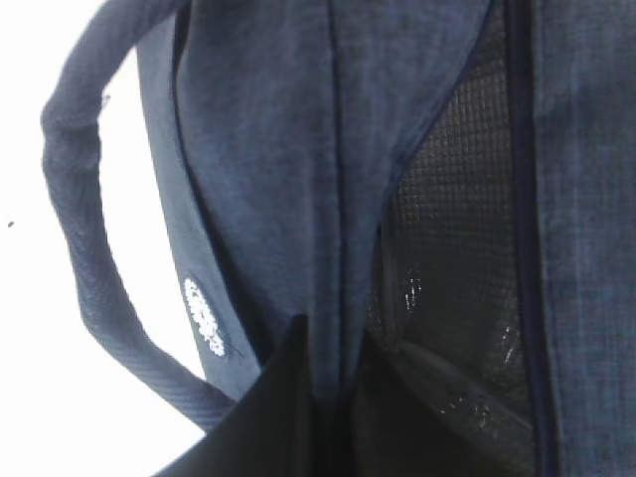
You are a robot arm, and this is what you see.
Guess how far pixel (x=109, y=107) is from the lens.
27.5 cm.
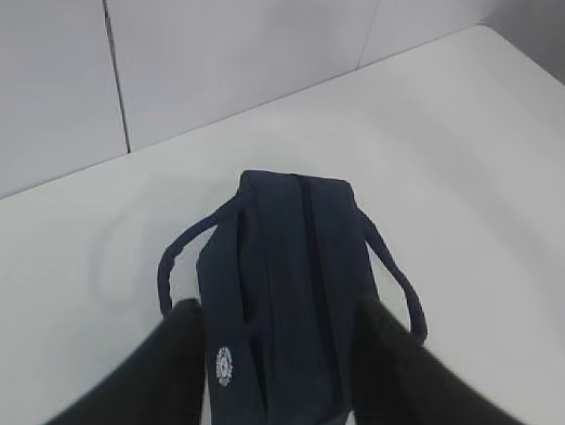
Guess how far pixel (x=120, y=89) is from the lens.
59.2 cm.
